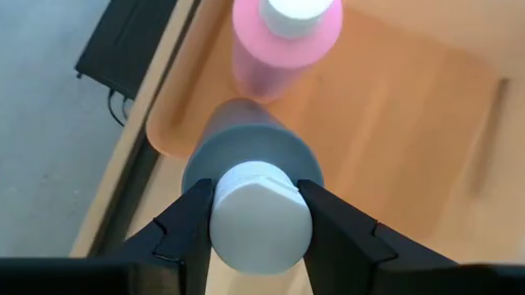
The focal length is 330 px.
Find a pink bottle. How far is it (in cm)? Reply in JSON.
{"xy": [286, 4], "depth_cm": 12.2}
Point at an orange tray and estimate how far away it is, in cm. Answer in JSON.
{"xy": [394, 109], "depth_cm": 27.8}
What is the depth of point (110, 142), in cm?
113.5
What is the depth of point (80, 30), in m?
1.150
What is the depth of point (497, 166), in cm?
27.5
